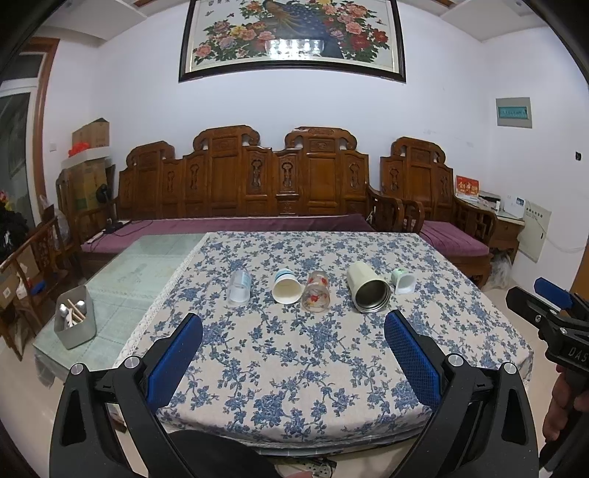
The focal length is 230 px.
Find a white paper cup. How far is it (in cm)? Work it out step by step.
Pixel: (287, 291)
Edges: (273, 283), (302, 290)
Span in pixels = sqrt((302 - 273)^2 + (290 - 283)^2) = 30 px
Actual span ≈ 7.1 cm
Depth = focal length * actual span / span in pixels = 230 * 7.1 / 30 = 54.4 cm
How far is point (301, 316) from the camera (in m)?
0.51
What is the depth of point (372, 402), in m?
0.30
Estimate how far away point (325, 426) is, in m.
0.27
